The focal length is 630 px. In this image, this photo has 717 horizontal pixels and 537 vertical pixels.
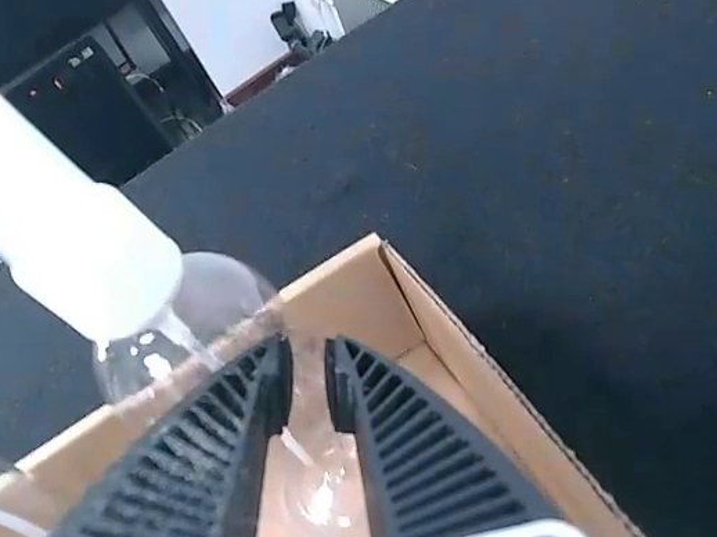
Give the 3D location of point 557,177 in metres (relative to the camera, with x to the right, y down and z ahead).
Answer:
(0.071, -0.032, 0.226)

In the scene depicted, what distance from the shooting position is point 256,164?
29.9cm

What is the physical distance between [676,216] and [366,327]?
103 mm

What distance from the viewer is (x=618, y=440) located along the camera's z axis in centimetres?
16.5

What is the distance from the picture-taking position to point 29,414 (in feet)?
0.840

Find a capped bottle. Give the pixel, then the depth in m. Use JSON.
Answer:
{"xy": [50, 226], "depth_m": 0.111}

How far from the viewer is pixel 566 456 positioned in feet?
0.398

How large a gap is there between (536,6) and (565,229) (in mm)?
133

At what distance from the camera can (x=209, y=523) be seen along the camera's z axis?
0.085m

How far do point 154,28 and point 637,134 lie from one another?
48.75 inches

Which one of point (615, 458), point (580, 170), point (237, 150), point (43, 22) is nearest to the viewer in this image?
point (615, 458)

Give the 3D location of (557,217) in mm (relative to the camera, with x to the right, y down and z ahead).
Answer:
(68, -17, 215)

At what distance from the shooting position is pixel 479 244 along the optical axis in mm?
220

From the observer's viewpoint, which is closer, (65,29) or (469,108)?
(469,108)

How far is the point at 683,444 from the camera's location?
6.24 inches

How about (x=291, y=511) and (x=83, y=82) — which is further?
(x=83, y=82)

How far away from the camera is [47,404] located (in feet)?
0.838
